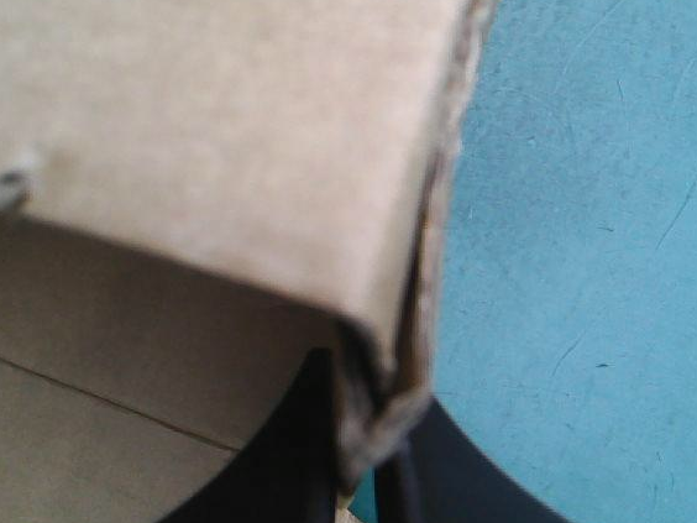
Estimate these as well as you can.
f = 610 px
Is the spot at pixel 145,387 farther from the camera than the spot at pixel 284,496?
Yes
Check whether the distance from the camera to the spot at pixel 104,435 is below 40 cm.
Yes
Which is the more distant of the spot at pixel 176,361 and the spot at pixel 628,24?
spot at pixel 628,24
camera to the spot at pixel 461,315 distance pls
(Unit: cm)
25.3
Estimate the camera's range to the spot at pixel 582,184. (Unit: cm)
26.3
